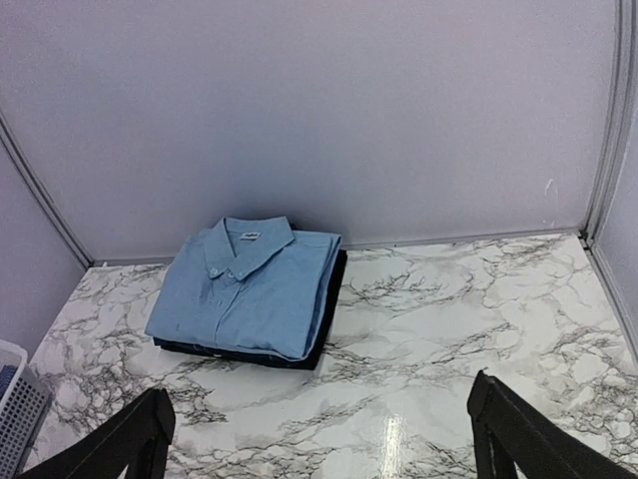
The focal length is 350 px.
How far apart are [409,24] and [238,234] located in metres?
0.41

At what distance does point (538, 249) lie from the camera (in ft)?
1.65

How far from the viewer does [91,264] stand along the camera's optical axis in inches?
32.25

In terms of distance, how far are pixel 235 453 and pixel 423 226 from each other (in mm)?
461

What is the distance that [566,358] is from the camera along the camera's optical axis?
0.35m

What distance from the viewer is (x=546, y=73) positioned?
0.38 m

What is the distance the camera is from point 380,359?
43.5 cm

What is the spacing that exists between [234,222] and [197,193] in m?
0.10

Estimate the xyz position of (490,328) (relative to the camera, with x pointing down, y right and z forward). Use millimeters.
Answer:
(121, 235, 423)

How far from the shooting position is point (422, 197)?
54.8cm

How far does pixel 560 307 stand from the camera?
0.41m

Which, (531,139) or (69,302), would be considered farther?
(69,302)

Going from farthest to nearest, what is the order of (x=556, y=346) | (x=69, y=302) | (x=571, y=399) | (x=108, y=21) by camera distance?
(x=69, y=302) → (x=108, y=21) → (x=556, y=346) → (x=571, y=399)

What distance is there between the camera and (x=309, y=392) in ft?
1.37

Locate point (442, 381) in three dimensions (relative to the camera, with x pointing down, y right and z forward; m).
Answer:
(0.176, 0.154, 0.388)

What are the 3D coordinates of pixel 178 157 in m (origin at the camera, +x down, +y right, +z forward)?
(-0.144, -0.248, 0.565)

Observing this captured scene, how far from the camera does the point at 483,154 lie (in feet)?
1.57

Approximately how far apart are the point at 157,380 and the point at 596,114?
31.83 inches

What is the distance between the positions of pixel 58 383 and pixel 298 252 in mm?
541

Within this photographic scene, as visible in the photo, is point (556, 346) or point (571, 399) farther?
point (556, 346)

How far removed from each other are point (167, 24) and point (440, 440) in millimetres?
659

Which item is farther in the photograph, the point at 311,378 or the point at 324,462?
the point at 311,378

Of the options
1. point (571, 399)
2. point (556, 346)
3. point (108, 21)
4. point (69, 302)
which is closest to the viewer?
point (571, 399)
